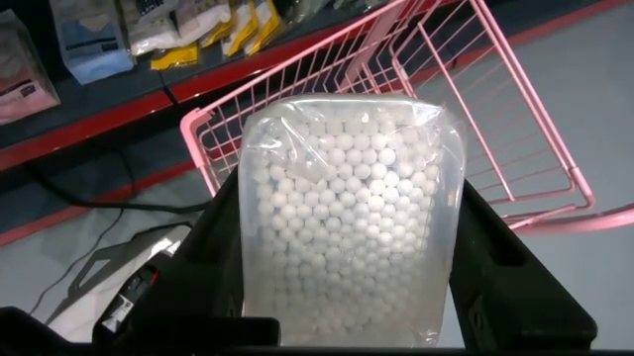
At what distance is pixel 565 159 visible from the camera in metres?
0.462

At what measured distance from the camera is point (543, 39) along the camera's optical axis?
133.2 cm

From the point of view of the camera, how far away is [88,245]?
46.97 inches

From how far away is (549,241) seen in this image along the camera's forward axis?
1197mm

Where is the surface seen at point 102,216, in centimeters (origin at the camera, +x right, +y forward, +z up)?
(-78.1, 118.4, -12.5)

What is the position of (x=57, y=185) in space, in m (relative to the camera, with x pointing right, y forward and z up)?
(-0.870, 1.088, -0.010)

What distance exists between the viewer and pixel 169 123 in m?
1.074

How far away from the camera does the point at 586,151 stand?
1.315 meters

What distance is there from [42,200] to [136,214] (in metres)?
0.300

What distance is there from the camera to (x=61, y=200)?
110.9cm

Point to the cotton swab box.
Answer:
(341, 214)

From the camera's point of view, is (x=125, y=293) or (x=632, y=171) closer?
(x=125, y=293)

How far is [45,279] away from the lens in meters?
1.204

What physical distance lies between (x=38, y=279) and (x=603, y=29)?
2.460m

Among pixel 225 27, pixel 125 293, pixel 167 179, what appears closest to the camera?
pixel 225 27

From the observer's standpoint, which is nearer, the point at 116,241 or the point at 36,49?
the point at 36,49

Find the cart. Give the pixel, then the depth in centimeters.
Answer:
(515,109), 131.4 centimeters

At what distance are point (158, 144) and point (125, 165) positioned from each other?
0.131 meters

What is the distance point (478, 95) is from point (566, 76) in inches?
15.05
